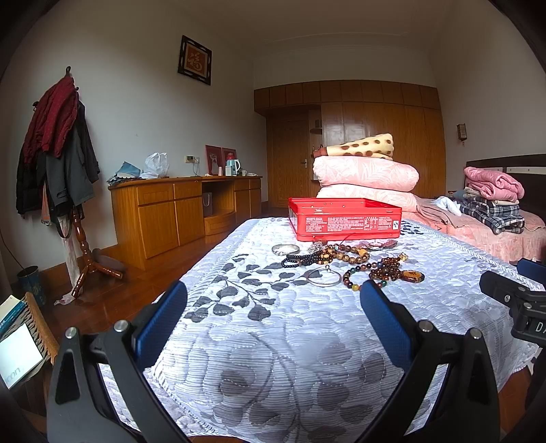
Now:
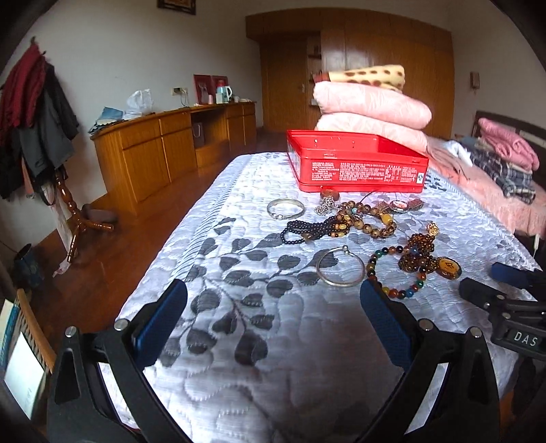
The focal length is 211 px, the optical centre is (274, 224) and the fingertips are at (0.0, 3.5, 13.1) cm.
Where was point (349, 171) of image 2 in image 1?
[335, 223]
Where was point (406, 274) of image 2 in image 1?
[374, 279]
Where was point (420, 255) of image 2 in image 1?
[385, 267]
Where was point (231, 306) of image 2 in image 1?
[246, 294]
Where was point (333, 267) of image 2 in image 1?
[318, 277]
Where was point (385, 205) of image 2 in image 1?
[363, 245]
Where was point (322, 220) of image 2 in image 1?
[311, 253]
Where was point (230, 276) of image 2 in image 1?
[245, 281]
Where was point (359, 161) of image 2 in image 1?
[342, 215]
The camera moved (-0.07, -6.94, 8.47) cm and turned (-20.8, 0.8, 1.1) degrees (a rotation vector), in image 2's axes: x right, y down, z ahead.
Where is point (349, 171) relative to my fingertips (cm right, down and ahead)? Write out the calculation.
Same point in image 1: (335, 223)
Lens distortion: too large to triangulate
Estimated depth: about 30.6 cm
Right of the camera: about 11.7 cm
Down from the camera: about -8.2 cm
From the fingertips = (right, down, depth) - fingertips = (11.7, -8.2, 30.6) - (0.0, 3.5, 13.1) = (11.7, -11.7, 17.5) cm
Between the fingers? no
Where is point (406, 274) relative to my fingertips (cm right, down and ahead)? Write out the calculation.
Same point in image 1: (374, 279)
Lens distortion: noticeable, but triangulation still works here
Corrected for the turn = (374, 279) rotated by (20.8, -0.8, -1.1) degrees = (368, 199)
Disparity in y = 199 - 274 = -75 px
Pixels from centre = 199 - 224 = -25 px
Depth = (focal length * move down - pixels from centre * move ahead) / disparity = (211 * (-6.94) - (-25) * 8.47) / (-75) = (-1464.34 - (-211.75)) / (-75) = -1252.59 / (-75) = 16.7 cm
Right of the camera: about 12.5 cm
Down from the camera: about 4.8 cm
From the fingertips = (right, down, depth) - fingertips = (12.5, 4.8, 16.7) - (0.0, 3.5, 13.1) = (12.5, 1.3, 3.6) cm
Between the fingers? no
